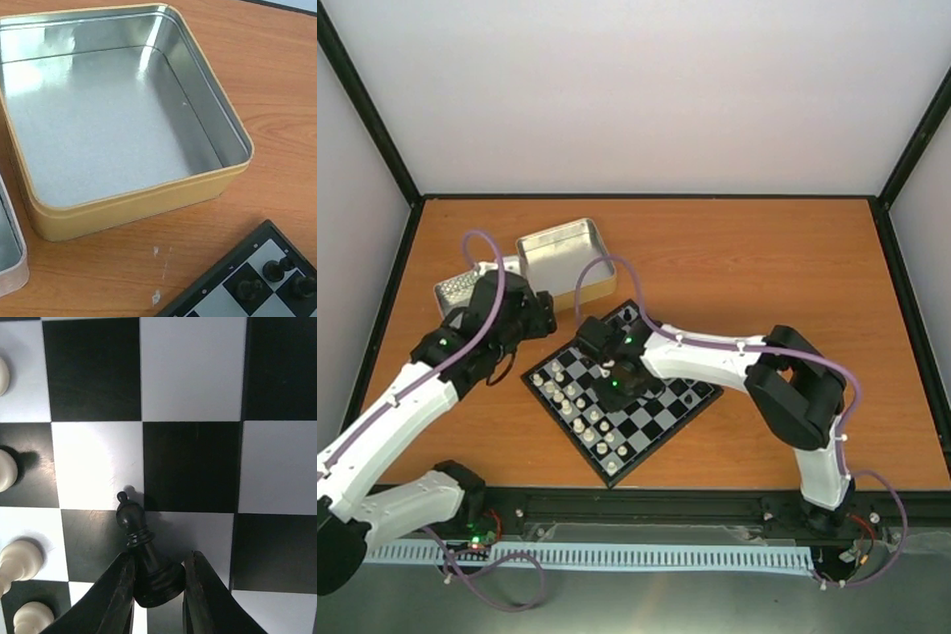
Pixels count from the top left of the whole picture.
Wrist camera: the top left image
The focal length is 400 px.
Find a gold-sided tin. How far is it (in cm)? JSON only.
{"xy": [110, 116], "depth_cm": 37.3}
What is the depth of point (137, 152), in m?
0.362
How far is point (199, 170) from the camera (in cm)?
36.7
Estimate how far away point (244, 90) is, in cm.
42.9
